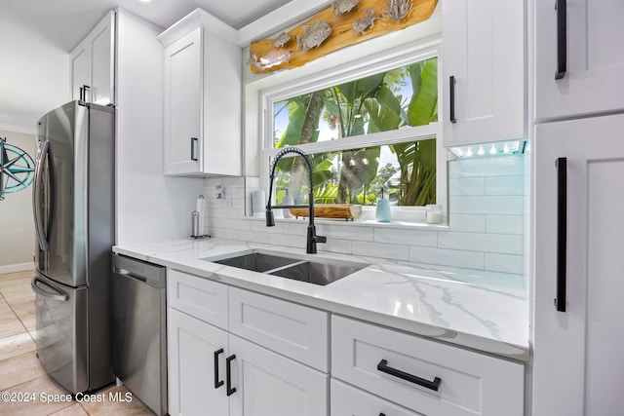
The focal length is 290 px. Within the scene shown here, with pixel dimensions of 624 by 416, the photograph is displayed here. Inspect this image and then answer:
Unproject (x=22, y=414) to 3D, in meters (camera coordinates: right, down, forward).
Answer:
(-1.66, 1.19, 1.66)

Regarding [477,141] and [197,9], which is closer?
[477,141]

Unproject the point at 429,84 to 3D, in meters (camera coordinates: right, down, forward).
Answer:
(0.65, -0.69, 1.61)

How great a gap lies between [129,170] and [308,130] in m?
1.28

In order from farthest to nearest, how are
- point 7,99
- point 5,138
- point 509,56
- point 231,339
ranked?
point 5,138 → point 7,99 → point 231,339 → point 509,56

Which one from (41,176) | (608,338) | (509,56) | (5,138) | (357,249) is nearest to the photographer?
(608,338)

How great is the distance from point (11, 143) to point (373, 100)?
6.10 meters

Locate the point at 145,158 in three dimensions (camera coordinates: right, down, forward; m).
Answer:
(-1.20, -0.36, 2.08)

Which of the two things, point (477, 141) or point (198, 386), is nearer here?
point (477, 141)

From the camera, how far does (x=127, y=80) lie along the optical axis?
1.97m

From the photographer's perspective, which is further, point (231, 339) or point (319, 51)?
point (319, 51)

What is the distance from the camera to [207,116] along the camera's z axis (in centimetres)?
196

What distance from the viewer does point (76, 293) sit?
1755 mm

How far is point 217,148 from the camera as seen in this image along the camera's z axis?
6.68 feet

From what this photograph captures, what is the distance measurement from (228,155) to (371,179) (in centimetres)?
105

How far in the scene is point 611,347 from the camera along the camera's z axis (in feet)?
1.79

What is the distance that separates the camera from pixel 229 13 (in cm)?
201

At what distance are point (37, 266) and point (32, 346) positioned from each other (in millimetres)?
875

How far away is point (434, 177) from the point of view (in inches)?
62.2

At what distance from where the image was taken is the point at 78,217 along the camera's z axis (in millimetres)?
1758

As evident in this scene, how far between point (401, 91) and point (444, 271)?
1.08 metres

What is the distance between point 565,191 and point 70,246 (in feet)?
7.65

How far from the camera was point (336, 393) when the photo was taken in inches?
35.4
